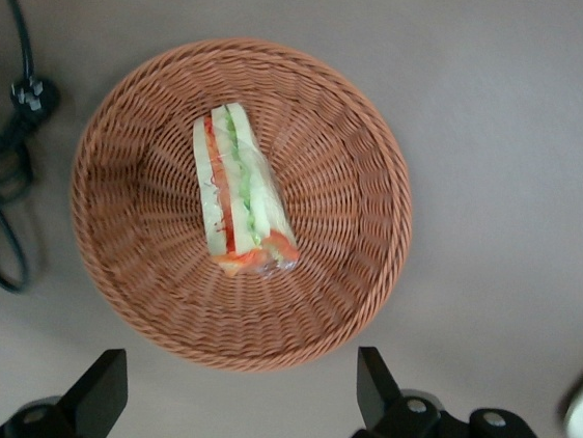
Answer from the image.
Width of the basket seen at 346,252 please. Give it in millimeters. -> 292 mm.
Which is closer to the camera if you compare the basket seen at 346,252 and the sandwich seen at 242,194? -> The sandwich.
